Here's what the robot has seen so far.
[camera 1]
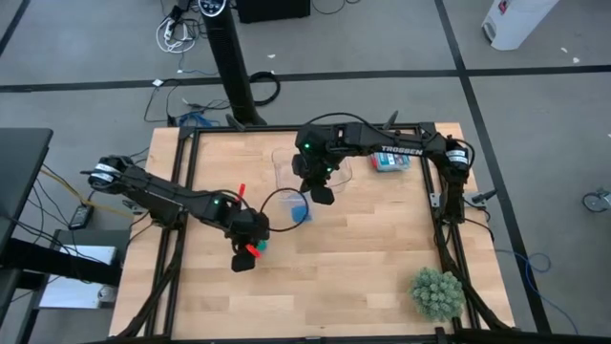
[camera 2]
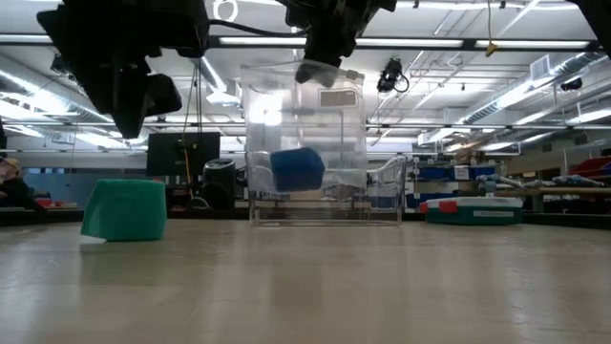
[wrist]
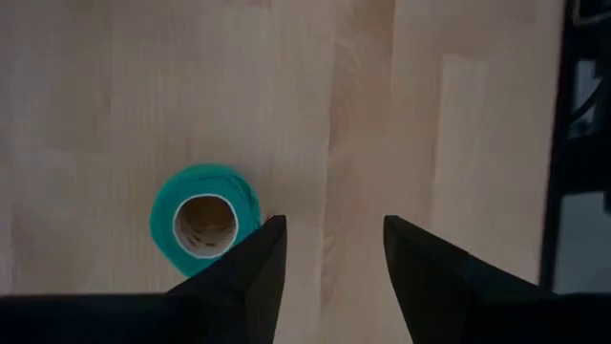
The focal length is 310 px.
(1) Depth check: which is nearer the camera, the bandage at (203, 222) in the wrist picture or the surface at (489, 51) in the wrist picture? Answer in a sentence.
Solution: From the camera's viewpoint, the closer of the bandage at (203, 222) in the wrist picture and the surface at (489, 51) in the wrist picture is the bandage at (203, 222) in the wrist picture.
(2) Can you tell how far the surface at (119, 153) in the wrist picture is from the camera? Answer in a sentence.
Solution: The depth of the surface at (119, 153) in the wrist picture is 170mm.
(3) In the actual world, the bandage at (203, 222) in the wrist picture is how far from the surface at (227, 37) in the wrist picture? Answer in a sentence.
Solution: The distance of the bandage at (203, 222) in the wrist picture from the surface at (227, 37) in the wrist picture is about 109mm.
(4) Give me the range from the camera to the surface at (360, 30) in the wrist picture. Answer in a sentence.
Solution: The photo places the surface at (360, 30) in the wrist picture at a depth of 208mm.
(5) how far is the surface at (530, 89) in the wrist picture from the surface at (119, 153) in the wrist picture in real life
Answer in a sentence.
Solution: From the surface at (119, 153) in the wrist picture to the surface at (530, 89) in the wrist picture it is 310mm.
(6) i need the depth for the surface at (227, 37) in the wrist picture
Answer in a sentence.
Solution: Along the camera's viewing axis, the surface at (227, 37) in the wrist picture is 183mm out.
